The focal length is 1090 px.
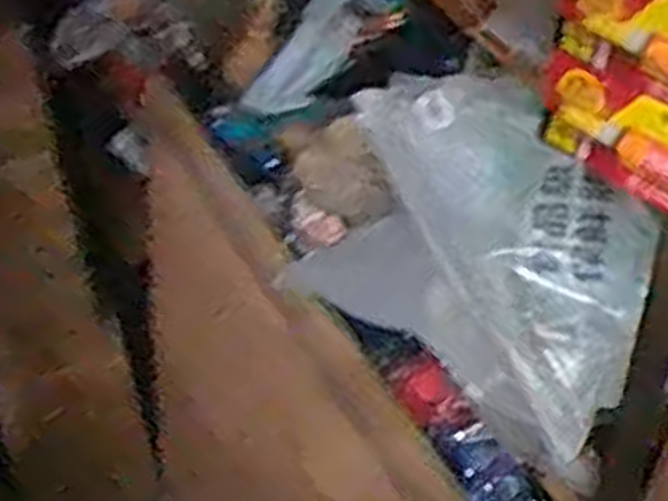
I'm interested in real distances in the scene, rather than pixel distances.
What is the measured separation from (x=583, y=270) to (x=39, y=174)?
906mm

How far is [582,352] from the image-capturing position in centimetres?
62.2

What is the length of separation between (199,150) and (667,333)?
0.846 metres

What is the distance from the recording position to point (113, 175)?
54.76 inches

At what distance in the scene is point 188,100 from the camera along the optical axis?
1.274 metres

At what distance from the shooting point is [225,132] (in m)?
1.278

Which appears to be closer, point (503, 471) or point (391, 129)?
point (391, 129)

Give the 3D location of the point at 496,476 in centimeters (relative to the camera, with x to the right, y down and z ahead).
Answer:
(13.6, 18.9, 90.3)

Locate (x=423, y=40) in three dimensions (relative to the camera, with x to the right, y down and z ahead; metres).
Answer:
(0.084, -0.195, 1.019)

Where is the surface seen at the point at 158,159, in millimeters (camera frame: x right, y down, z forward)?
(-206, -108, 1348)

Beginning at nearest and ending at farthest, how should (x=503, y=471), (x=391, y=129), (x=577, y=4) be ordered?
(x=577, y=4) → (x=391, y=129) → (x=503, y=471)

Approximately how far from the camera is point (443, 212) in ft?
2.380

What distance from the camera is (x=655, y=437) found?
62.3 cm

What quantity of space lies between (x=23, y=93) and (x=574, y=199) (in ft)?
2.666

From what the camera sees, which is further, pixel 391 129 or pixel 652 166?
pixel 391 129

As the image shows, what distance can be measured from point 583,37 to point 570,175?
219mm

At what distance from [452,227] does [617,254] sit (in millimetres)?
115

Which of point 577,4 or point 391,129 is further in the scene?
point 391,129

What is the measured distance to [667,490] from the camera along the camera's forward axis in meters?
0.616

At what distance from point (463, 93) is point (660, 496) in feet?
0.932

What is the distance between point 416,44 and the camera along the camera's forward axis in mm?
1021

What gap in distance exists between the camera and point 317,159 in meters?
0.912

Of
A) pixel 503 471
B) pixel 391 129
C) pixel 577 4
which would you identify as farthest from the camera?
pixel 503 471
